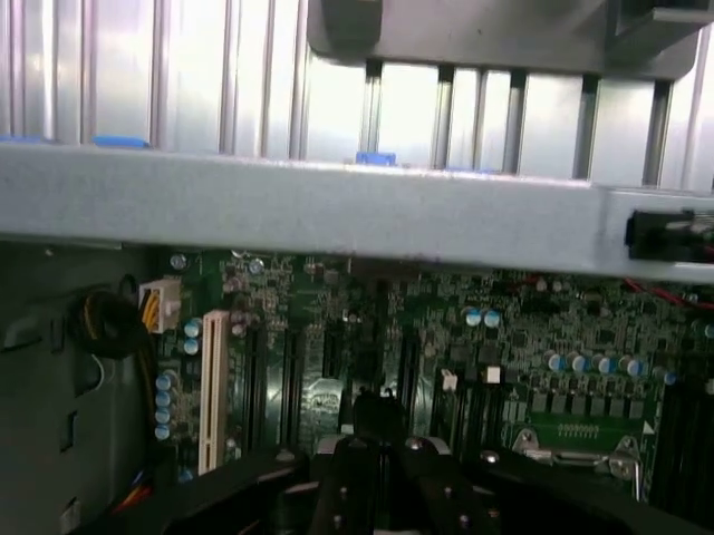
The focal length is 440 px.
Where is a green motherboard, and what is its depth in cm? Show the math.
Location: (571, 356)
Endpoints: (159, 358), (664, 388)
Apparent span = √((664 − 159)² + (388 − 358)²) = 506 px
Actual span ≈ 27.2 cm
Distance from the camera = focal length × actual span / apparent span = 440 × 27.2 / 506 = 23.7 cm
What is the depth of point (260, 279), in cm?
23.2
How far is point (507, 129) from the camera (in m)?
0.241
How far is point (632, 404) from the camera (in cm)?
22.8
